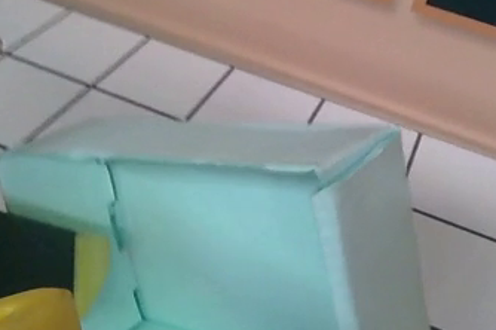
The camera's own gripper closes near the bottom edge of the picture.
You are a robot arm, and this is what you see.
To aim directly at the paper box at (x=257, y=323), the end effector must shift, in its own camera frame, down.
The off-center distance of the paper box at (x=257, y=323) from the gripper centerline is 2.2cm to the left.
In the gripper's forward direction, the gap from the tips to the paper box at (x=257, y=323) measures 10.5cm.
